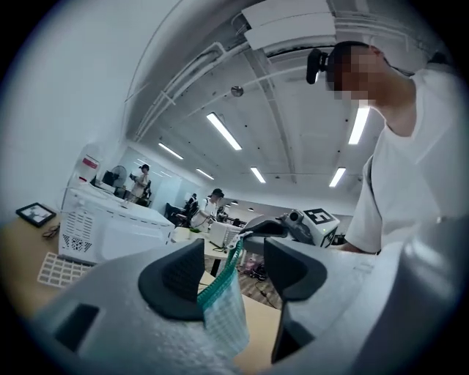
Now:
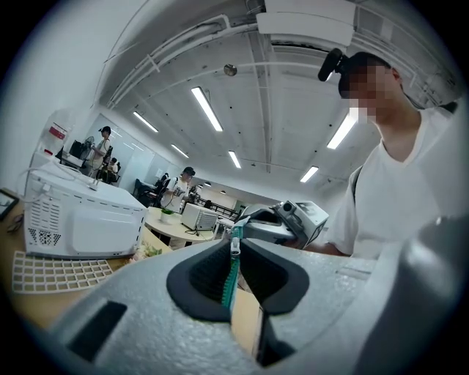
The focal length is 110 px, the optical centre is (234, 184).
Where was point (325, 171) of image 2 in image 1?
[354, 170]
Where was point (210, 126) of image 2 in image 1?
[229, 146]
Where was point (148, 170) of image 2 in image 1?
[177, 194]
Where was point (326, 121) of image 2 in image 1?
[341, 118]
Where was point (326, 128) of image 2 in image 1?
[343, 124]
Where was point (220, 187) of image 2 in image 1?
[248, 205]
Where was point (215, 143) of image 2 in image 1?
[237, 162]
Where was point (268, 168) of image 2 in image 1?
[293, 178]
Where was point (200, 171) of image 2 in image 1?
[227, 191]
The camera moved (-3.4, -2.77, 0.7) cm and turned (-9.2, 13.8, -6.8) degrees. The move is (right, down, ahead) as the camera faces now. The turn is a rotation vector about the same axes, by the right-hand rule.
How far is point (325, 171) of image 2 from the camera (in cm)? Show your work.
In image 1: (354, 170)
Lens distortion: too large to triangulate
Estimated depth: about 356.6 cm
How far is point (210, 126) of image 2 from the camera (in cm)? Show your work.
In image 1: (229, 146)
Lens distortion: small
Without the rotation = (229, 146) rotated by (9.2, -13.8, 6.8) degrees = (207, 121)
Parallax in y = 121 - 126 = -5 px, too small to triangulate
Estimated depth: about 387.7 cm
